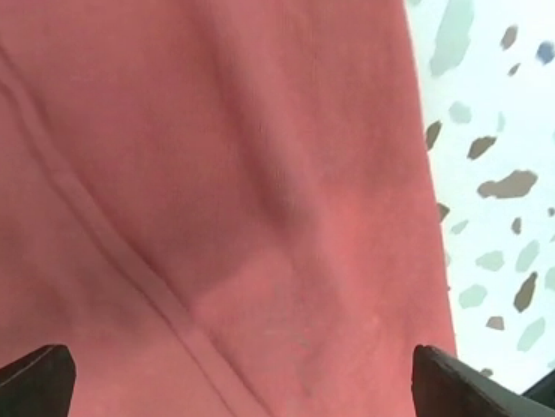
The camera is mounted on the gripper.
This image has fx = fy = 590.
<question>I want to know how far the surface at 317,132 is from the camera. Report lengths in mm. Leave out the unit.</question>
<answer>194</answer>
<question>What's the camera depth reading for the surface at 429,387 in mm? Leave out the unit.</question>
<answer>129</answer>
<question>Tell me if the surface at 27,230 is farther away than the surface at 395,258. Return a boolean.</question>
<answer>false</answer>
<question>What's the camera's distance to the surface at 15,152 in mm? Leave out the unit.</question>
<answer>156</answer>
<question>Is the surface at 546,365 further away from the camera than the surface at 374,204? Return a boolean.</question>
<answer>true</answer>
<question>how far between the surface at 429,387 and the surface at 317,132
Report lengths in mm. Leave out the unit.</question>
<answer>95</answer>
